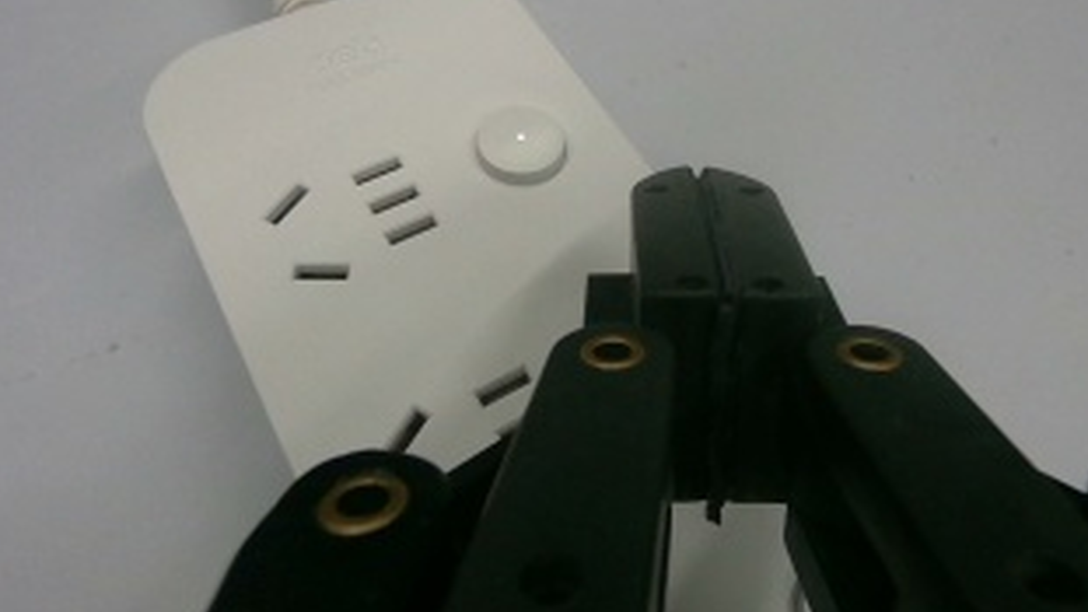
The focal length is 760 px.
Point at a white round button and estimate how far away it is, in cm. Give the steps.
Position in the image: (523, 145)
Opposite edges: (477, 145), (564, 145)
Apparent span = 564 − 477 = 87 px
True span ≈ 1.4 cm
Distance = focal length × true span / apparent span = 760 × 1.4 / 87 = 12.2 cm
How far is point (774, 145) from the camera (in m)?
0.17
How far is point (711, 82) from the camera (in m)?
0.18
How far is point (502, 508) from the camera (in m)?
0.06
